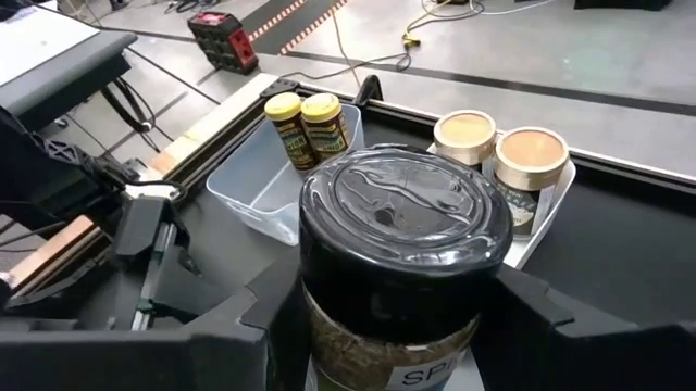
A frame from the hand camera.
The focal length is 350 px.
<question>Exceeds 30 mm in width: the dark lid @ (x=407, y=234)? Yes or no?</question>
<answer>Yes.</answer>
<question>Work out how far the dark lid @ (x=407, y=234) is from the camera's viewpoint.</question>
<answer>Approx. 0.073 m.</answer>
